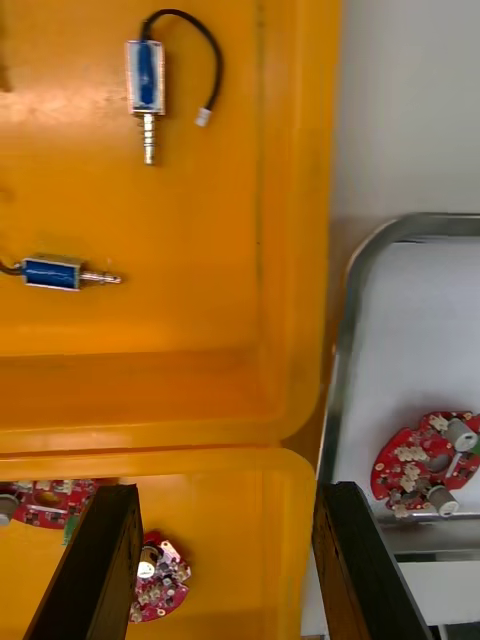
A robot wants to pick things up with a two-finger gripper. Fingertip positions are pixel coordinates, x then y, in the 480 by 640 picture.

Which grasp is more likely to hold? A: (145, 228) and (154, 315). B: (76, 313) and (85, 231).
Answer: B

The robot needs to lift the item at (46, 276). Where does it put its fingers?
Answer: [[75, 303], [77, 241]]

